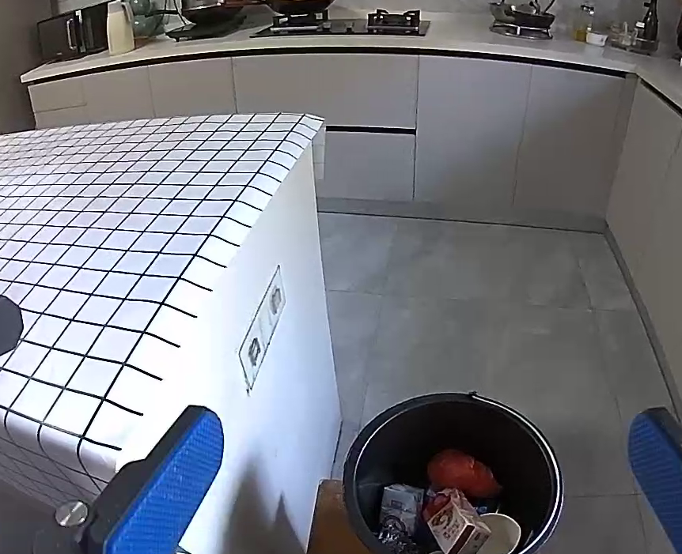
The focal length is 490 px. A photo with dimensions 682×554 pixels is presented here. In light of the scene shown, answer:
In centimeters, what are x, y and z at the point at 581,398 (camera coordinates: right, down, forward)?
(71.8, 37.7, 131.2)

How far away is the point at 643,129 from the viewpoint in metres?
1.483

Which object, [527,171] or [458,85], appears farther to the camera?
[527,171]

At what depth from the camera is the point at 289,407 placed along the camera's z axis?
32.92 inches

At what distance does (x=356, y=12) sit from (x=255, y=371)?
6.627ft

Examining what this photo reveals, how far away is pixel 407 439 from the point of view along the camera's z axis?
1.932 ft

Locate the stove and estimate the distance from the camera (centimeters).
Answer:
[341, 24], 190.6 centimeters

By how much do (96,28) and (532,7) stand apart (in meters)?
2.089

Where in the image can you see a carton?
(457, 524)

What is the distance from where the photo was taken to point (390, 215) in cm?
217.4

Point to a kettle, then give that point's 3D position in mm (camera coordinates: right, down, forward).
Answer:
(524, 12), at (732, -1122, 1718)

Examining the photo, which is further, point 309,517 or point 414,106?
point 414,106

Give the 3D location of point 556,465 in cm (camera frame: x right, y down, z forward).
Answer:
(23.0, 21.1, 46.8)

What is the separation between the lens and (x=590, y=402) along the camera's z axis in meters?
1.292

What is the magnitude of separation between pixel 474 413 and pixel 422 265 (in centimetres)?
134.2

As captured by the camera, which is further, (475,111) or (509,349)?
(475,111)

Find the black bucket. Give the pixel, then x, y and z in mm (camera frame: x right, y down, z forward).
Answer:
(369, 465), at (28, 223, 549)

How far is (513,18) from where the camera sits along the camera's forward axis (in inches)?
68.40

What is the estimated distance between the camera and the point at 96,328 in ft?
1.364

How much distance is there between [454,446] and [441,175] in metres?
1.558

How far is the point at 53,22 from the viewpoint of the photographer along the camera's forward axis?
198.5cm
